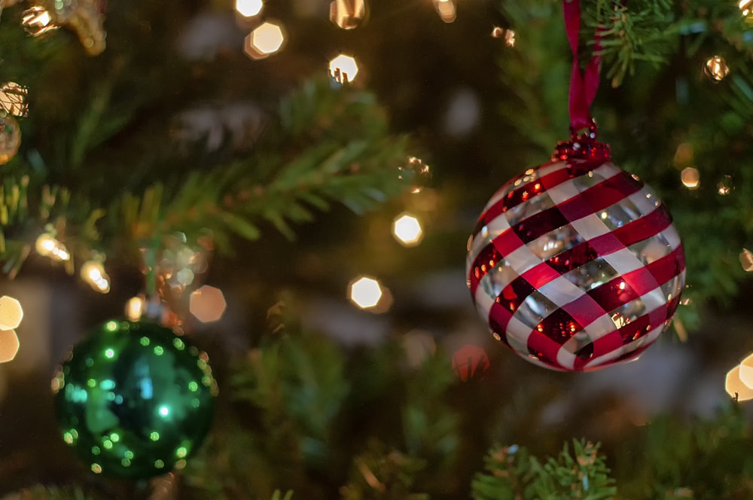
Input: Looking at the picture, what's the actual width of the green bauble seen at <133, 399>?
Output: 0.063 metres.
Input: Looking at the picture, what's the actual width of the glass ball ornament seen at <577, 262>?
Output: 0.082 metres.
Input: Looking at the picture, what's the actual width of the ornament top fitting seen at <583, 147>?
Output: 0.020 metres.
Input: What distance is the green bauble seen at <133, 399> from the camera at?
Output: 0.343 metres.
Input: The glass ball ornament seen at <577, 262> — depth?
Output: 0.296 metres.
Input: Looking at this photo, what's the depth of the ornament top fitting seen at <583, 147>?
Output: 0.320 metres.
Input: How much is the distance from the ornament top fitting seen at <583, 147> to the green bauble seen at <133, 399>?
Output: 0.202 metres.
